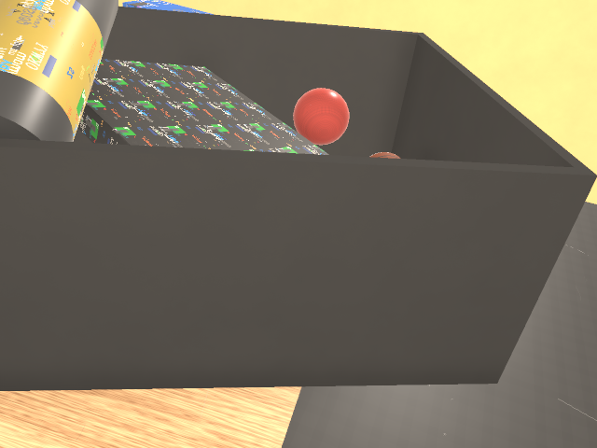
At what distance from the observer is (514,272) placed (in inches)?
15.68

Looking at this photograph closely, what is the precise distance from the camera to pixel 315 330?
0.41 metres

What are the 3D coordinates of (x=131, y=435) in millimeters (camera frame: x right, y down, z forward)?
(-129, 163, 394)

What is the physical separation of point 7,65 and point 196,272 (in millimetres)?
183

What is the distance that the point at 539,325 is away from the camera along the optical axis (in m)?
0.55

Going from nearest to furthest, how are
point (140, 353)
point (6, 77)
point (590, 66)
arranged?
point (6, 77)
point (140, 353)
point (590, 66)

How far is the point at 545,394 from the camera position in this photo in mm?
473

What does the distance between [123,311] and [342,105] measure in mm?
308

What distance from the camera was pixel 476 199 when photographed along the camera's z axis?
1.167 feet

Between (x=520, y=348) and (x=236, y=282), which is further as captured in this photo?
(x=520, y=348)

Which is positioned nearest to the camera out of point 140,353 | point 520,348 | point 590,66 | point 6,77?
point 6,77

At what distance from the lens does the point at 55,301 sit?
36.8 centimetres

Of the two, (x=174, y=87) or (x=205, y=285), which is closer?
(x=205, y=285)

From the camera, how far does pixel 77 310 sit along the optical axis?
1.230 ft

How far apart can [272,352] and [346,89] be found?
41.8 centimetres

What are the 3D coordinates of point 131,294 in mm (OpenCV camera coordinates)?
(-121, 51, 372)

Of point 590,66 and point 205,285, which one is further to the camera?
point 590,66

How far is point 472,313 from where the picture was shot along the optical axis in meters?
0.42

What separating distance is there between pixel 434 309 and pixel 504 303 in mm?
59

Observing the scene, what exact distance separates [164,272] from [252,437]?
15.2cm

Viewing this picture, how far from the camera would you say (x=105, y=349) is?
0.40m

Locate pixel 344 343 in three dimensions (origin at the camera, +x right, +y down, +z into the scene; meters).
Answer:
(0.038, 0.099, 0.424)

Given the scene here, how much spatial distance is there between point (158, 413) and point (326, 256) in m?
0.19
